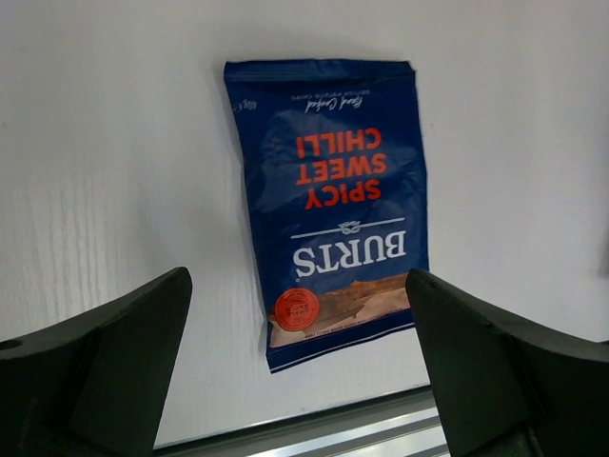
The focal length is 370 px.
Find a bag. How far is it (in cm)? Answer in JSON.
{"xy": [335, 170], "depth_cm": 24.0}
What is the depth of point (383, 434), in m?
0.302
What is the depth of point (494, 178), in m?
0.315
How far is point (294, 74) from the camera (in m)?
0.226
